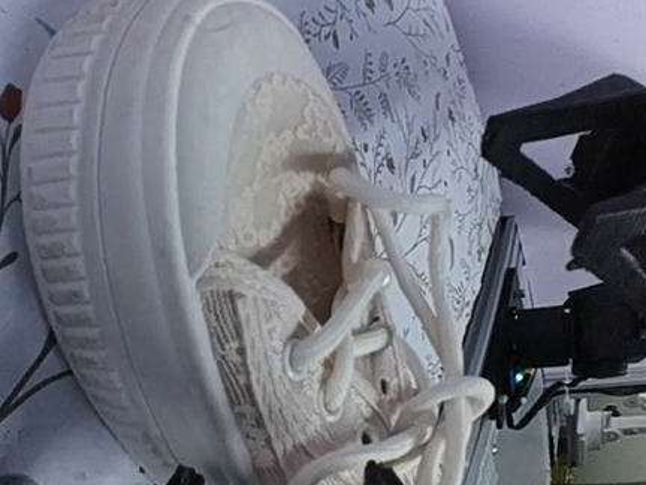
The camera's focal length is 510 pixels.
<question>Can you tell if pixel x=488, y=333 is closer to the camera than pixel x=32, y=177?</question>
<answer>nope</answer>
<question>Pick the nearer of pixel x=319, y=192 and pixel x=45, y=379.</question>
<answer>pixel x=45, y=379</answer>
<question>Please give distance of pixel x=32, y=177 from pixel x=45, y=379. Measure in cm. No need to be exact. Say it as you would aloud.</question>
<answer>five centimetres</answer>
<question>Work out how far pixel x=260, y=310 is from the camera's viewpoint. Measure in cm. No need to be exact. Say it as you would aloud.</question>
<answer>ten centimetres</answer>
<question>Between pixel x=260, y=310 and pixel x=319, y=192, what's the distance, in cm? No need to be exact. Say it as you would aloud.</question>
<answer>five centimetres</answer>
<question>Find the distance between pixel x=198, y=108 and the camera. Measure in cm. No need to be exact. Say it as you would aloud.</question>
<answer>nine centimetres</answer>
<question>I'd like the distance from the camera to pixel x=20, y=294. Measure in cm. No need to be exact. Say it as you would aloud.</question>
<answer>ten centimetres</answer>
